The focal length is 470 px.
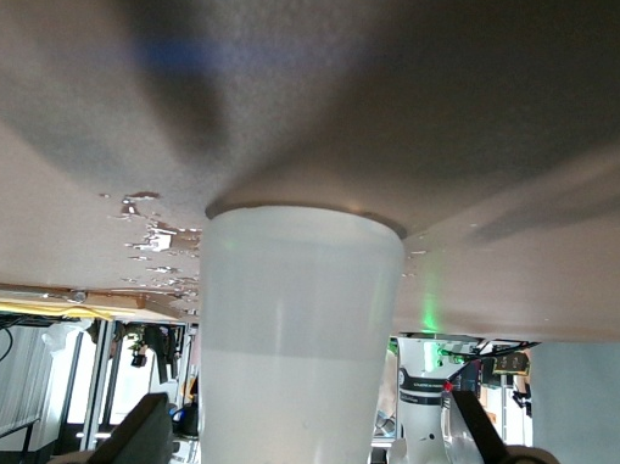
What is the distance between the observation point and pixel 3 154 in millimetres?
116

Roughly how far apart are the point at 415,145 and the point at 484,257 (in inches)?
4.72

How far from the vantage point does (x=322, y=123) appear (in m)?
0.085

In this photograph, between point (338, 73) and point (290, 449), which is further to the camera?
point (290, 449)

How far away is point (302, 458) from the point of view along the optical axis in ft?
0.429

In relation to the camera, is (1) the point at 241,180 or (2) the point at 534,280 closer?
(1) the point at 241,180

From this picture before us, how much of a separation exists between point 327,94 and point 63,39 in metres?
0.038

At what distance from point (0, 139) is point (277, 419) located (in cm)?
9.7

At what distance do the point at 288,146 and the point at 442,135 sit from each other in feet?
0.102

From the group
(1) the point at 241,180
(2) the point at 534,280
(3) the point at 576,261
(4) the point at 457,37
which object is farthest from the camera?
(2) the point at 534,280

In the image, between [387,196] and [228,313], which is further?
[228,313]

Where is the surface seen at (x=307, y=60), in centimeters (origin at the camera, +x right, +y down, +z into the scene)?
(0.0, -2.4, 6.6)

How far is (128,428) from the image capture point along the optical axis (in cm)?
12.9

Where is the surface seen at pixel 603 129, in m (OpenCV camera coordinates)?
(0.051, -0.018, 0.077)

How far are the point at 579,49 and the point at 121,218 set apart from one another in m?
0.157

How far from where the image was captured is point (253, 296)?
14.0cm

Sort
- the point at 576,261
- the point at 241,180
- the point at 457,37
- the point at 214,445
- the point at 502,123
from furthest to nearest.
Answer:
the point at 576,261, the point at 214,445, the point at 241,180, the point at 502,123, the point at 457,37

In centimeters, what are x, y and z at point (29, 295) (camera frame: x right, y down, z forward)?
(-30.5, 6.9, 53.4)

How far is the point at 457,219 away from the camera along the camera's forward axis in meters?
0.140

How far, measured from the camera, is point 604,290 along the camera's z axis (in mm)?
259

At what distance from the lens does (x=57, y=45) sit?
6.8cm

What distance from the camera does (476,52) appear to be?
6.0 centimetres

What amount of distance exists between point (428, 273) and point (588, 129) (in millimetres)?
174
